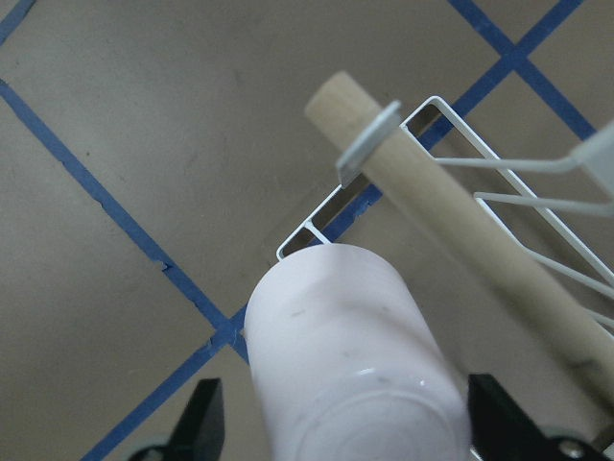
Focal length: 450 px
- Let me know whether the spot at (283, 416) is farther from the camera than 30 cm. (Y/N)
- N.
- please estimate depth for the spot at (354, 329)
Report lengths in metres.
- Around 0.133 m.
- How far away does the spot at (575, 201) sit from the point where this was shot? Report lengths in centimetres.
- Around 26.2 cm.
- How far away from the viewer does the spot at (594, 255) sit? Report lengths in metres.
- Around 0.260 m.
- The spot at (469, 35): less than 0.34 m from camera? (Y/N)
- Y.
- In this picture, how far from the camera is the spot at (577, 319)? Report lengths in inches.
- Around 3.7 in.
